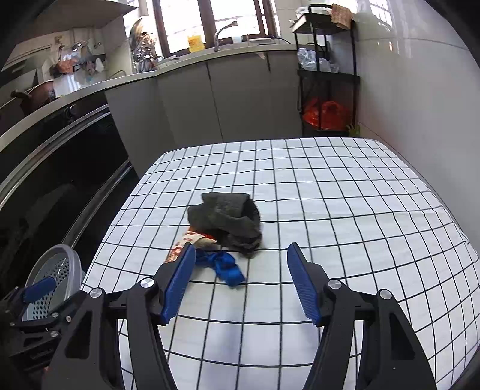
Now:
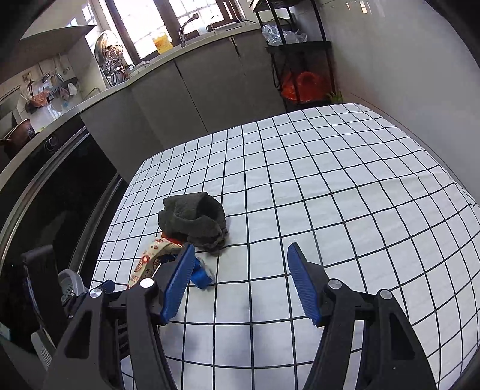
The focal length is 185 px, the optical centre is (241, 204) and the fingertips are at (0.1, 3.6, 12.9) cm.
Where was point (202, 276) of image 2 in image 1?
[236, 274]
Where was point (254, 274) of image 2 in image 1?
[285, 278]
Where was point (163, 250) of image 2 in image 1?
[196, 244]
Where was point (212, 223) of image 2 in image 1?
[252, 225]
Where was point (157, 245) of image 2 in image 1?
[191, 238]
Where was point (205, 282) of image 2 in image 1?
[237, 281]
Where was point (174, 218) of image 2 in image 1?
[216, 214]
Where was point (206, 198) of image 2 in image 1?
[248, 200]
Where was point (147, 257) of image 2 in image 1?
[179, 248]
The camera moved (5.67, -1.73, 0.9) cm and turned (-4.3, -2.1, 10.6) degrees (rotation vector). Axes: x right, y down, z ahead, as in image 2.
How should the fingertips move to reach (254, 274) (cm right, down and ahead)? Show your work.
Match in image 1: (285, 278)
Lens distortion: too large to triangulate
Depth by eye ~ 18.8 cm
Right of the camera ~ 1.4 cm
Down from the camera ~ 7.5 cm
From the fingertips = (right, down, depth) - fingertips = (1.4, 7.5, 18.8) - (0.1, 3.6, 12.9) = (1.3, 3.9, 5.9) cm
Between the fingers? no
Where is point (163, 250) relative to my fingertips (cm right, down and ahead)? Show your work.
Match in image 1: (196, 244)
Lens distortion: too large to triangulate
Depth by eye ~ 20.3 cm
Right of the camera ~ -9.3 cm
Down from the camera ~ 5.5 cm
From the fingertips = (right, down, depth) - fingertips = (-9.3, 5.5, 20.3) - (0.1, 3.6, 12.9) = (-9.4, 1.9, 7.4) cm
Between the fingers? no
